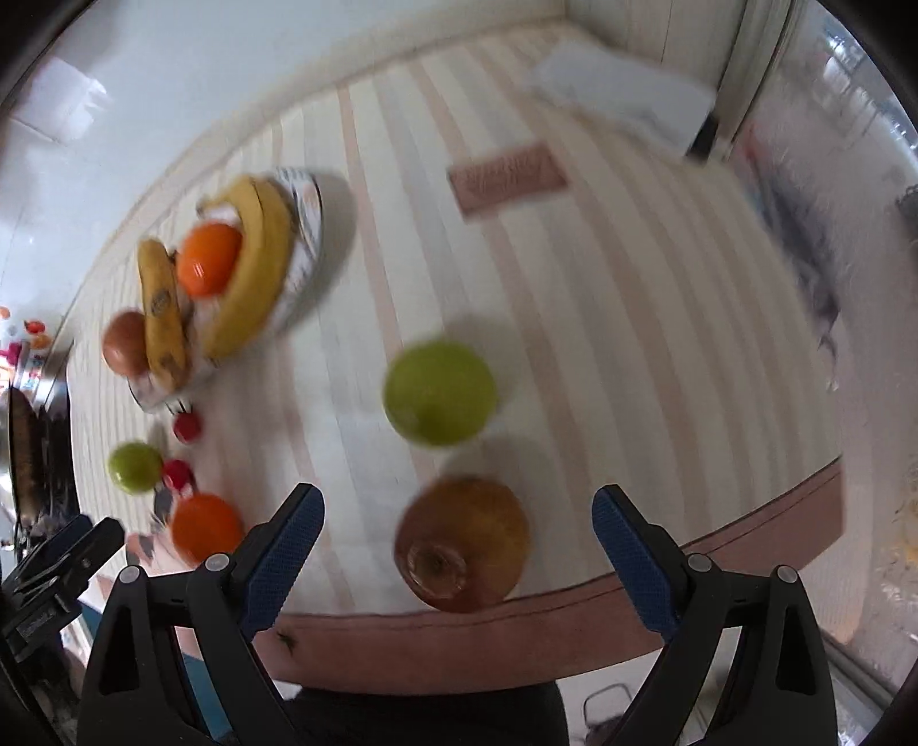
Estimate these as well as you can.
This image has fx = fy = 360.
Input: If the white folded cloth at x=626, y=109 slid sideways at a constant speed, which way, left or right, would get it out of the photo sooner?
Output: right
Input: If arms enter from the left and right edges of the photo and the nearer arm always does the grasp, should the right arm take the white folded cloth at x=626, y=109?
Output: yes
